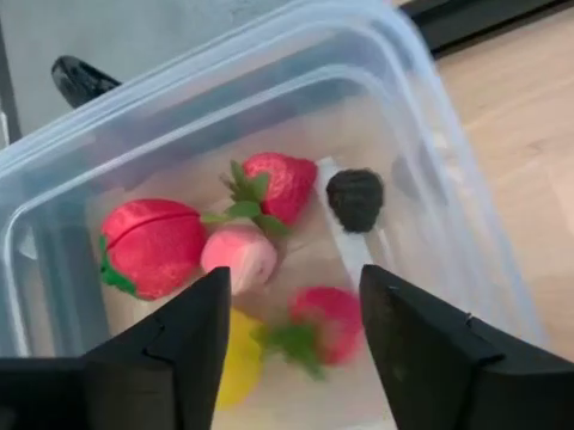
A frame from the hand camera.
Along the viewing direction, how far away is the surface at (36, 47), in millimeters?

around 1268 mm

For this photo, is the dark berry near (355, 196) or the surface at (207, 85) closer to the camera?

the surface at (207, 85)

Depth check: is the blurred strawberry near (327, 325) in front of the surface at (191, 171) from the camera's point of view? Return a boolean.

true

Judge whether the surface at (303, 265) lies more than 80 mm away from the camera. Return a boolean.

true

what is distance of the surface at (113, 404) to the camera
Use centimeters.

around 3.7 cm

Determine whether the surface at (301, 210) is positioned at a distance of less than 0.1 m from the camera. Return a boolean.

false

